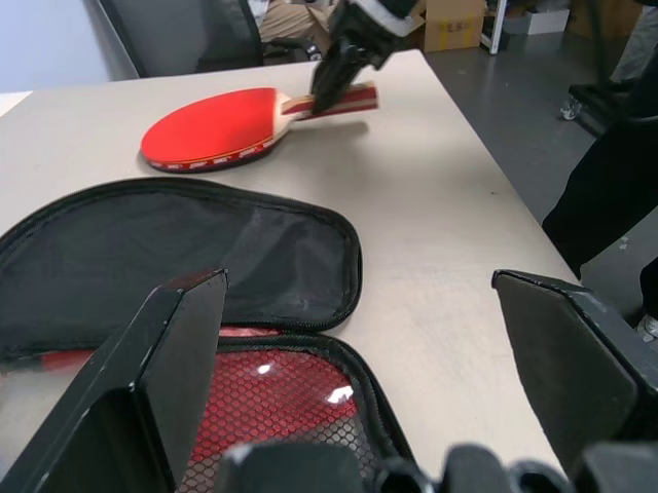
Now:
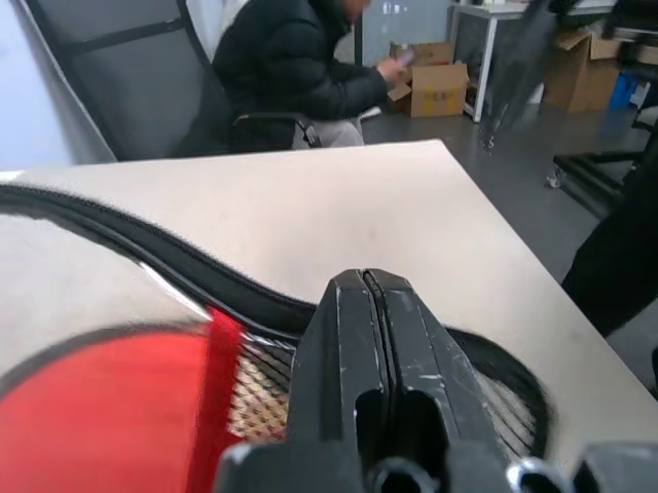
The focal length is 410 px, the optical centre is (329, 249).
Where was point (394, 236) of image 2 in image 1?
[365, 132]
